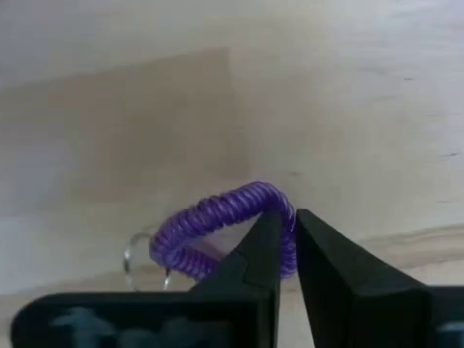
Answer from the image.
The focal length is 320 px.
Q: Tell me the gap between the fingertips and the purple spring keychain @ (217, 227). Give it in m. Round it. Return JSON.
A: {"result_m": 0.03}
